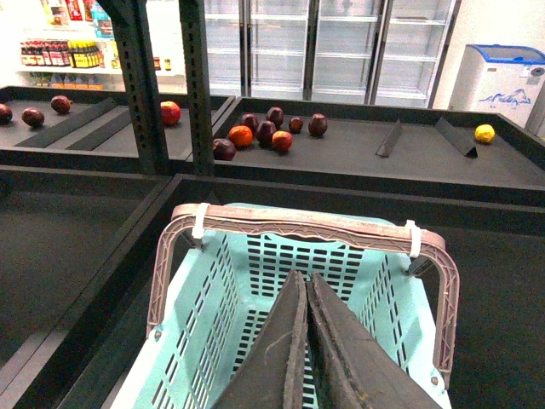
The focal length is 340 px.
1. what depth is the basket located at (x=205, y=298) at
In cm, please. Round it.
45 centimetres
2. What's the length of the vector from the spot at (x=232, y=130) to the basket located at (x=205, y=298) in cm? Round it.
91 centimetres
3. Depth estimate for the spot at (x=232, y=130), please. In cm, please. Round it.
126 centimetres
